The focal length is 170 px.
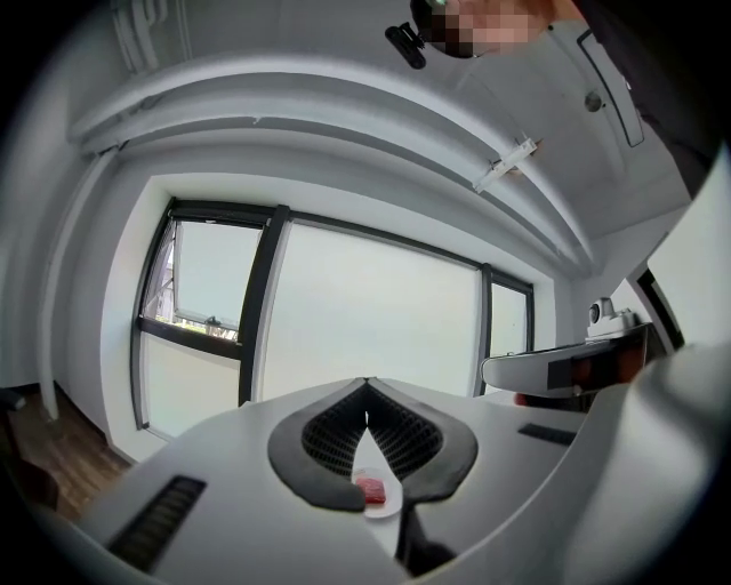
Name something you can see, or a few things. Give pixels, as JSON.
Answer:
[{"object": "plate", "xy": [388, 509]}, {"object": "meat", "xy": [372, 493]}]

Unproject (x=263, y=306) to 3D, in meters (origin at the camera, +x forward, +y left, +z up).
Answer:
(0.843, 0.540, -0.064)

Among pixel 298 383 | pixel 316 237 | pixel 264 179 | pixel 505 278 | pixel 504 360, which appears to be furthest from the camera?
pixel 505 278

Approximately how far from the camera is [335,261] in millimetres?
1055

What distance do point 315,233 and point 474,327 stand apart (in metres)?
1.43

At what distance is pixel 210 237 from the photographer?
906mm

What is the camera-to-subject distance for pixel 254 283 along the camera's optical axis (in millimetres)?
832

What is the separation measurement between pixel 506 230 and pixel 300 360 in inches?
68.81

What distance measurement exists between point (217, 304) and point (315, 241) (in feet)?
2.49

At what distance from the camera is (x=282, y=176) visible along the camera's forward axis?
0.69m

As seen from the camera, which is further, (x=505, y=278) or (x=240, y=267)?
(x=505, y=278)

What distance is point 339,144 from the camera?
721 millimetres

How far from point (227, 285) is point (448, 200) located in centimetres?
149.6

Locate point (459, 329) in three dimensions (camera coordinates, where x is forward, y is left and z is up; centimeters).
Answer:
(124.8, -75.2, -27.6)

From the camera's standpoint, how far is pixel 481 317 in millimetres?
1286

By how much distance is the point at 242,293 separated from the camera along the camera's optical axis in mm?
948

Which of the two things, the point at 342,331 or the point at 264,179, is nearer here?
the point at 264,179

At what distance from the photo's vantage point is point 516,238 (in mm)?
1130
